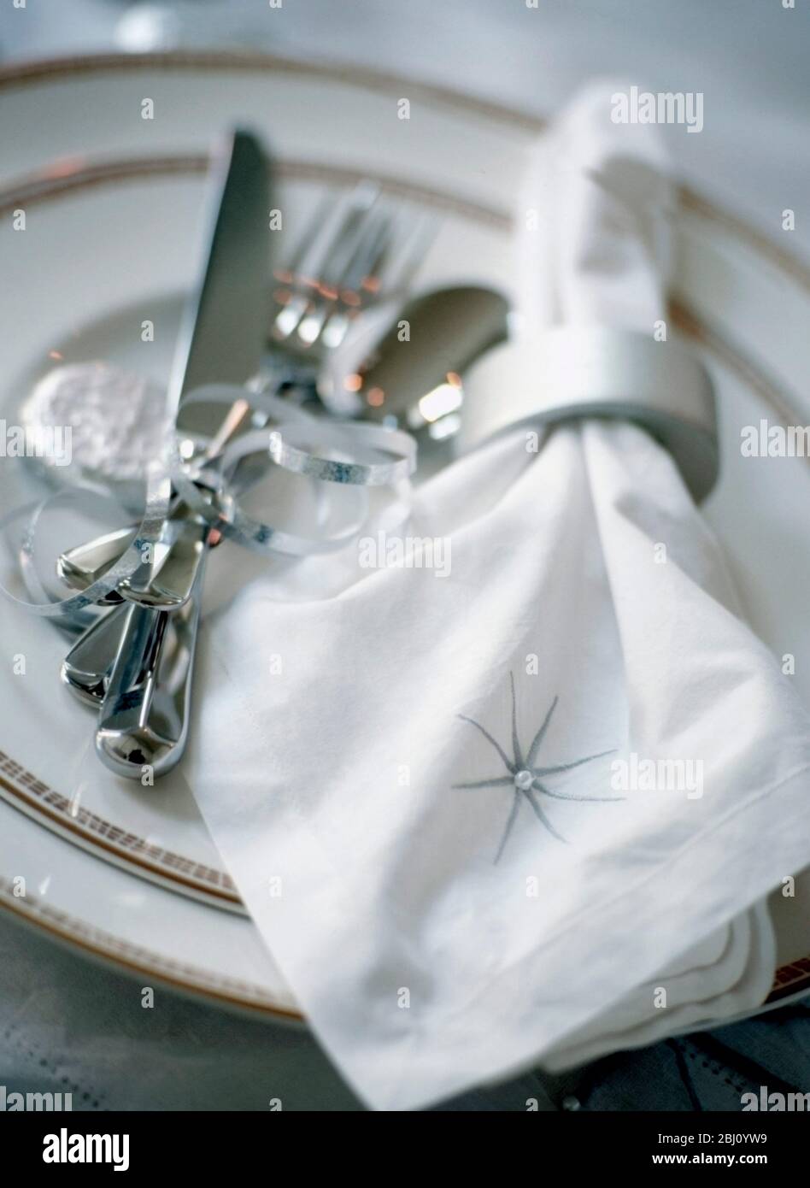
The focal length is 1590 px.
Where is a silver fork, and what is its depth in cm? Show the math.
Position in the image: (302, 344)
Opposite edges: (69, 687), (383, 212)
Span in the image = sqrt((383 - 69)**2 + (687 - 212)**2) = 569 px
Actual span ~ 15.9 cm
Distance from the camera = focal length * actual span / span in the image = 1590 * 15.9 / 569 = 44.4 cm
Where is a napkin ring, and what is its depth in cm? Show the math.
Position in the image: (600, 392)
Opposite edges: (469, 371), (714, 411)
Span in the image = sqrt((714 - 469)**2 + (411 - 371)**2) = 248 px
Actual span ~ 5.8 cm
Distance from the camera = focal length * actual span / span in the image = 1590 * 5.8 / 248 = 37.2 cm
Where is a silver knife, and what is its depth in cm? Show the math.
Position in the image: (196, 364)
Opposite edges: (134, 777), (253, 140)
Span in the image = sqrt((253 - 134)**2 + (777 - 140)**2) = 648 px
Actual span ~ 15.9 cm
Distance from the camera = focal length * actual span / span in the image = 1590 * 15.9 / 648 = 39.0 cm
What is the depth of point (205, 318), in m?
0.40
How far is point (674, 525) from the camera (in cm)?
35.9
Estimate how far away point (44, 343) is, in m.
0.40
